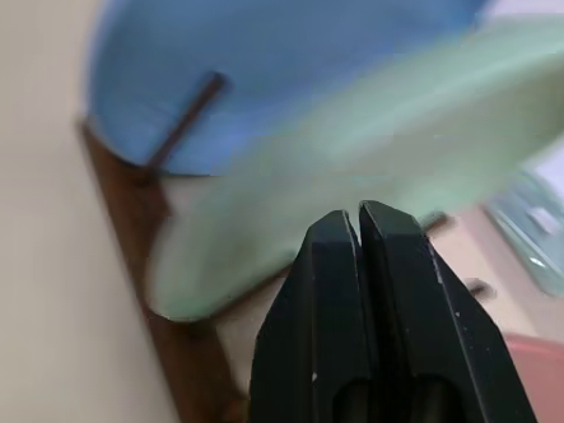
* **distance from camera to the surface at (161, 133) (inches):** 8.4
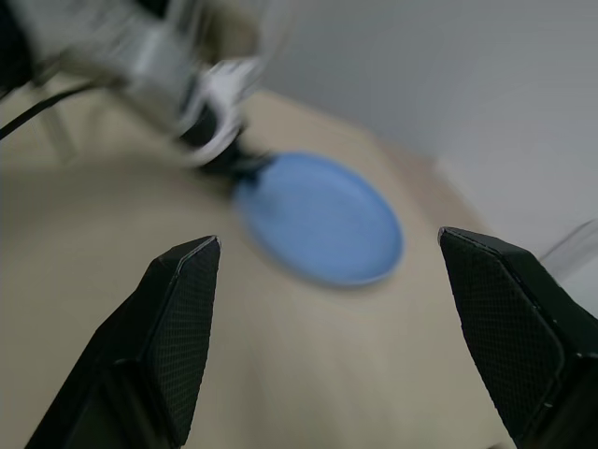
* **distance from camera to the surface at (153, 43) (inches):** 9.1
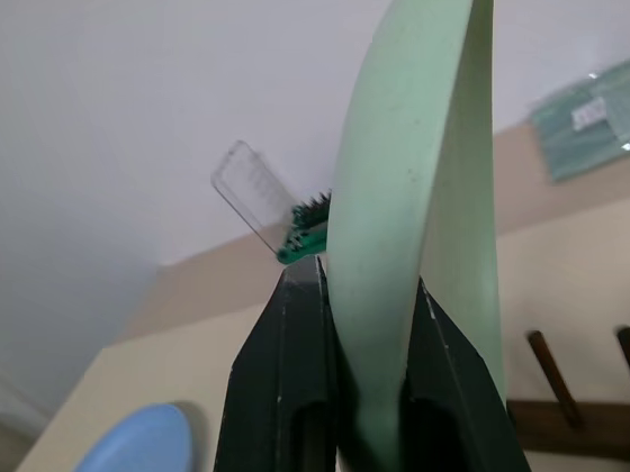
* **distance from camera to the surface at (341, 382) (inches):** 2.5
